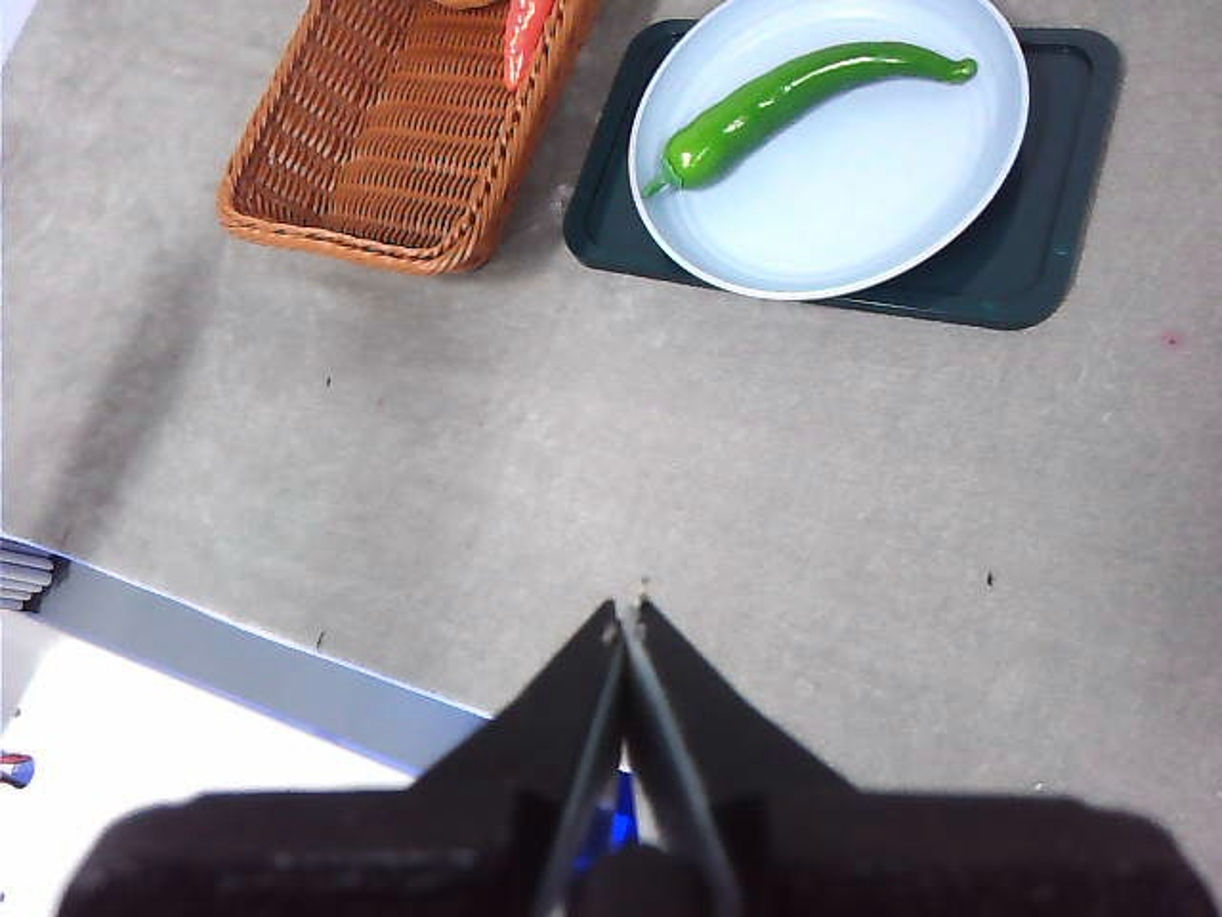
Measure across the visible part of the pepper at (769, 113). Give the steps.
True size ≈ 14.1 cm
Edges: (663, 156), (929, 49)
Apparent size = √((929 − 663)² + (156 − 49)²) = 287 px
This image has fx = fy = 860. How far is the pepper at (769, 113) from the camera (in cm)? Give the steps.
Distance from the camera = focal length × true size / apparent size = 860 × 14.1 / 287 = 42.3 cm
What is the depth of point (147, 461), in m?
0.564
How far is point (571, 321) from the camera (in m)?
0.486
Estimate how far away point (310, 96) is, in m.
0.541
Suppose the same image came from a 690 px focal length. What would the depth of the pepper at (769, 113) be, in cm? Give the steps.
Distance from the camera = focal length × true size / apparent size = 690 × 14.1 / 287 = 33.9 cm
